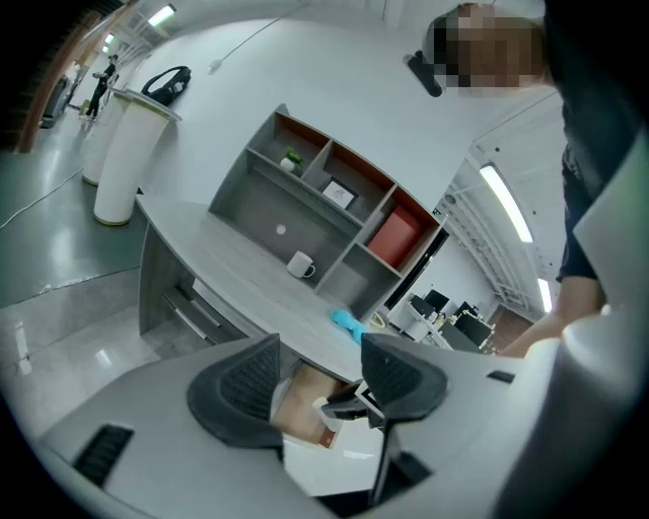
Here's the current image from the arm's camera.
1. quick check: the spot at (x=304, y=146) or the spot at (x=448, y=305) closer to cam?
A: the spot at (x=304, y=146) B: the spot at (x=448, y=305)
A
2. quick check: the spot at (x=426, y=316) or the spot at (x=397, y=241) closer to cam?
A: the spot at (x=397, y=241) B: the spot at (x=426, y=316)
A
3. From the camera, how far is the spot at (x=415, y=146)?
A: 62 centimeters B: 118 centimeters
A
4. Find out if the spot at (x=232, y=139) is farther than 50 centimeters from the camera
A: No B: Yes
B
